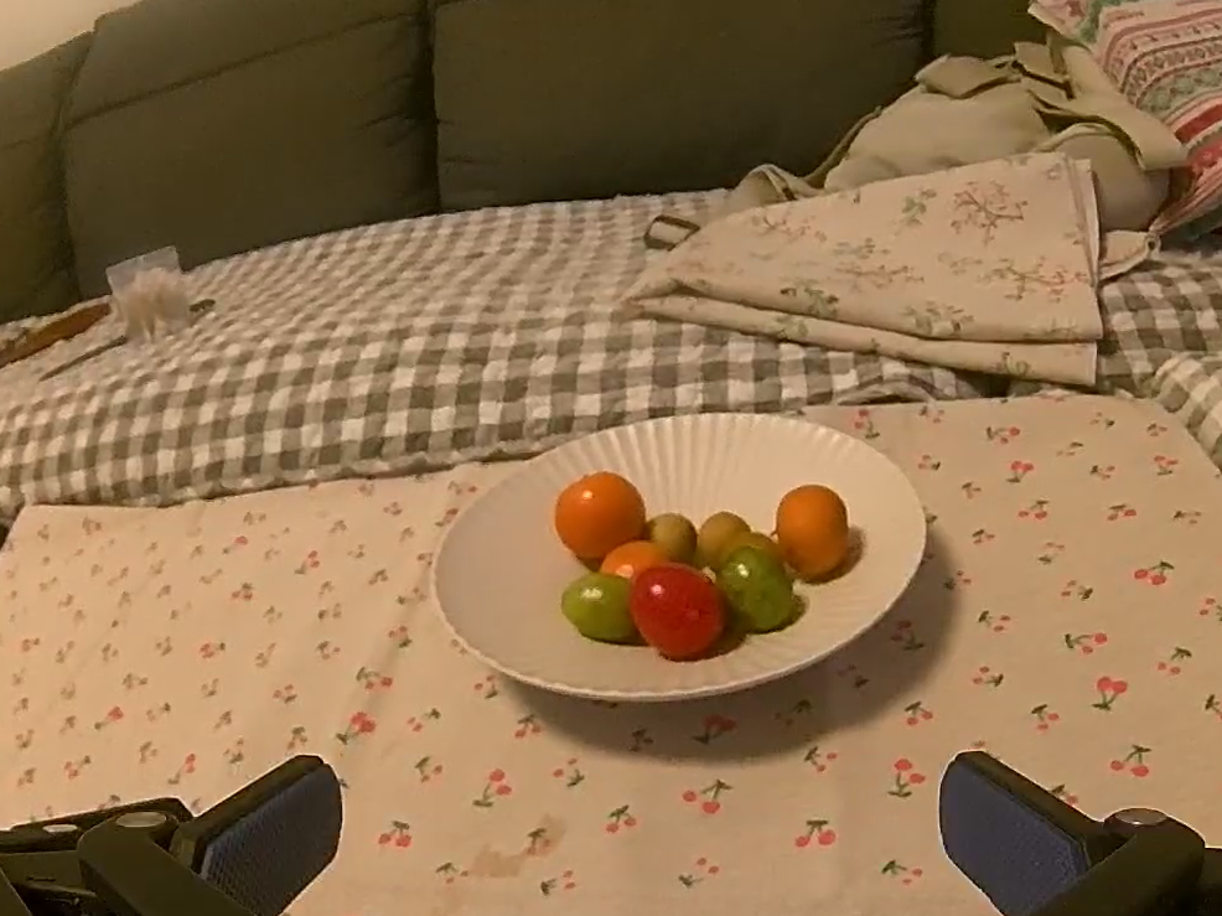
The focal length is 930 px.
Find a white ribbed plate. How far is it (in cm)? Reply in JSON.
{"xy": [506, 638], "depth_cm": 37.3}
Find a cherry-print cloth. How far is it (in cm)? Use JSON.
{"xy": [208, 626], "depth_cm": 46.7}
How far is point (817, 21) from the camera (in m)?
0.872
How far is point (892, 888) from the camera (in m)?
0.273
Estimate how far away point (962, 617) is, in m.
0.377
